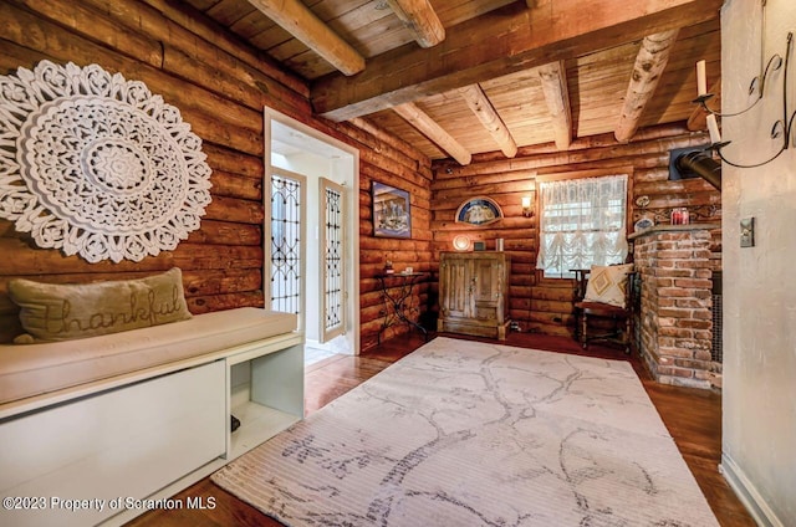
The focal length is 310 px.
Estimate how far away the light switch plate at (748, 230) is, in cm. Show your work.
Edge pixels: (747, 217), (747, 248)
Physical span ~ 13.4 cm
Span in pixels = 248 - 217 = 31 px
Depth = focal length * physical span / span in pixels = 310 * 13.4 / 31 = 134.0 cm
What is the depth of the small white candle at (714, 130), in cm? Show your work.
Edge pixels: (710, 113), (717, 143)
Physical span ~ 13.7 cm
Span in pixels = sqrt((717 - 710)**2 + (143 - 113)**2) = 31 px
Depth = focal length * physical span / span in pixels = 310 * 13.7 / 31 = 137.0 cm
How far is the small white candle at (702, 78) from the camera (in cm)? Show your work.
Edge pixels: (700, 60), (702, 96)
Physical span ~ 16.0 cm
Span in pixels = sqrt((702 - 700)**2 + (96 - 60)**2) = 36 px
Depth = focal length * physical span / span in pixels = 310 * 16.0 / 36 = 137.8 cm
